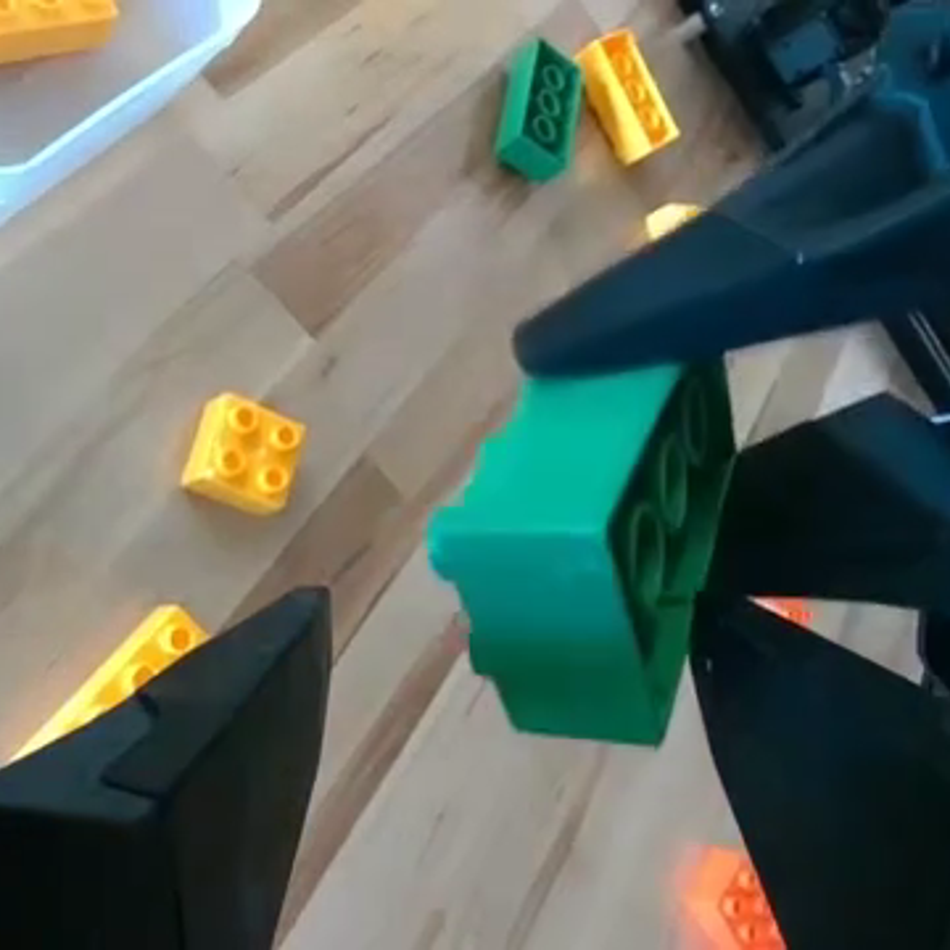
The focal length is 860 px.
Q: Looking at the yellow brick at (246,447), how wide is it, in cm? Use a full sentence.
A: The real width of the yellow brick at (246,447) is roughly 3.6 centimetres.
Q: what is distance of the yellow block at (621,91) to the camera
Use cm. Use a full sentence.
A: The distance between the lens and the yellow block at (621,91) is 46.2 centimetres.
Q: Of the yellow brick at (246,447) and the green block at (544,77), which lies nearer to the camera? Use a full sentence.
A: Of the two, the yellow brick at (246,447) and the green block at (544,77), the one nearest the camera is the yellow brick.
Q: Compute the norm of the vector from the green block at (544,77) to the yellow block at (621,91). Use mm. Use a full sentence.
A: The distance from the green block at (544,77) to the yellow block at (621,91) is 61 millimetres.
